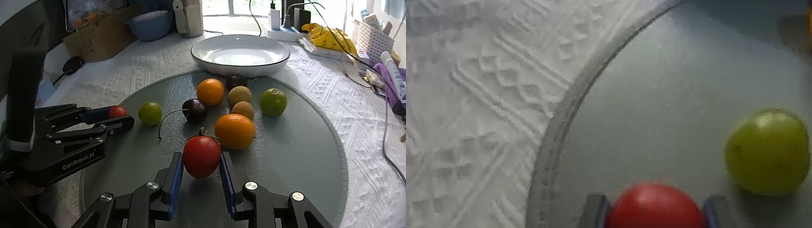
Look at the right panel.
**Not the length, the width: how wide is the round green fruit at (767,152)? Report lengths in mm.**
29 millimeters

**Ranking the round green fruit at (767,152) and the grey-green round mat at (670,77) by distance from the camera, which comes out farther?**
The grey-green round mat

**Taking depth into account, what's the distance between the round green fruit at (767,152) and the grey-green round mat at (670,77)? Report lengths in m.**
0.068 meters

